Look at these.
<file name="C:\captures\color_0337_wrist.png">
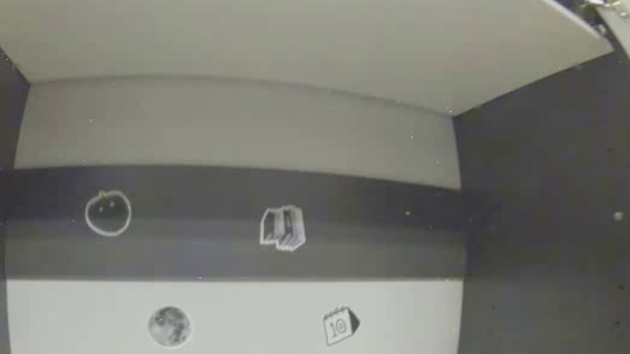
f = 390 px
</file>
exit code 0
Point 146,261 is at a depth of 34.3 cm.
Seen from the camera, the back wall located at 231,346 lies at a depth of 35.5 cm.
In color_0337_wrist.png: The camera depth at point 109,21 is 27.4 cm.
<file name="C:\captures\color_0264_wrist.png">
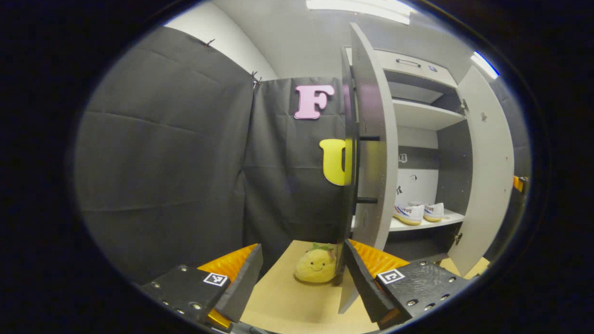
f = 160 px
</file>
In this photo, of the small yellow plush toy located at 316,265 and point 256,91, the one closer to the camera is the small yellow plush toy located at 316,265.
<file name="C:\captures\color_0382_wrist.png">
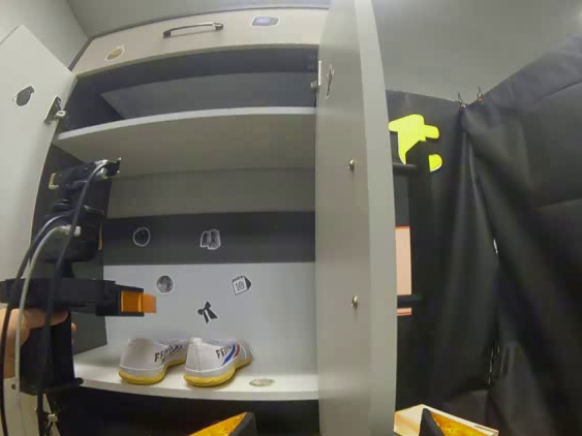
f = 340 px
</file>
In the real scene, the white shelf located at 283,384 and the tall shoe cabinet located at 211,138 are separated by 46.9 cm, point to point.
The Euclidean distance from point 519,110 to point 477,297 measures 72.0 cm.
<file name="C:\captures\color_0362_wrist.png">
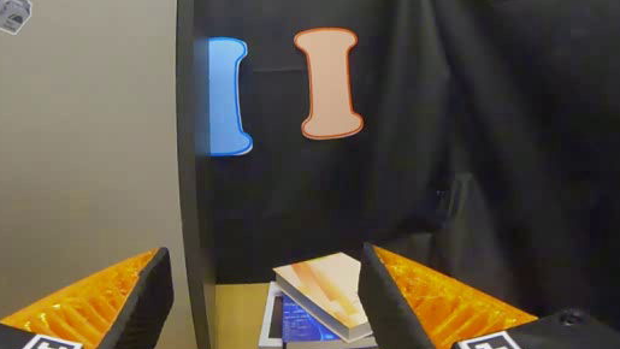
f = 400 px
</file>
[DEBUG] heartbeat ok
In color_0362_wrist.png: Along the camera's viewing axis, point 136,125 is 30.6 cm out.
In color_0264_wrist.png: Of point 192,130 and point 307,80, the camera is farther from point 307,80.
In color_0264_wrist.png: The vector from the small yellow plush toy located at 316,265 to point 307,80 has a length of 141.5 cm.
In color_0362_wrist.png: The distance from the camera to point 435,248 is 101.9 cm.
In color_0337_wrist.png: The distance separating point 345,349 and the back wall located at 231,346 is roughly 13.4 cm.
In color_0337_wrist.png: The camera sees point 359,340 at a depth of 40.9 cm.
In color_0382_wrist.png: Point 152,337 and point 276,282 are 31.1 cm apart.
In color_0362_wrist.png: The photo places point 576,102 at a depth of 56.4 cm.
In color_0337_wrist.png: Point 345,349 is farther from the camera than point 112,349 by 9.1 cm.
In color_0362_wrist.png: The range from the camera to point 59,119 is 27.4 cm.
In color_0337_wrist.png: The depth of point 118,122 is 36.5 cm.
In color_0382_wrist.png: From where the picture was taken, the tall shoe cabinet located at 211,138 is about 56.6 cm away.
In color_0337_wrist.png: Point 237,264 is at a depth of 37.6 cm.
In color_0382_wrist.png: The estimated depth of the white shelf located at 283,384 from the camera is 39.9 cm.
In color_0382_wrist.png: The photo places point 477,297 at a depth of 90.4 cm.
